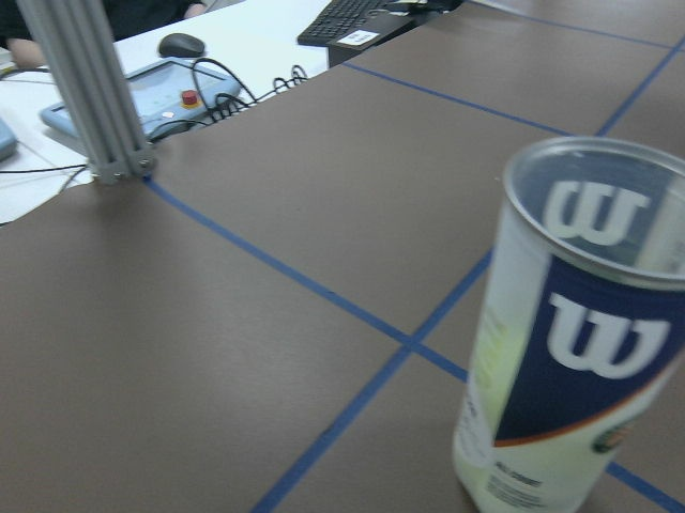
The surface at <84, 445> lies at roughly 33.1 cm from the camera.
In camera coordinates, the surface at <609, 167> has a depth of 19.1 cm.
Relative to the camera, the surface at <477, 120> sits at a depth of 64.9 cm.
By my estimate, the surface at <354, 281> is 43.7 cm from the camera.
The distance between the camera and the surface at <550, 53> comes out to 81.0 cm.
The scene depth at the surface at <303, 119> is 65.7 cm.
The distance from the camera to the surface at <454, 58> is 79.9 cm.
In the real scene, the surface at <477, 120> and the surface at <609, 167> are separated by 48.6 cm, point to point.
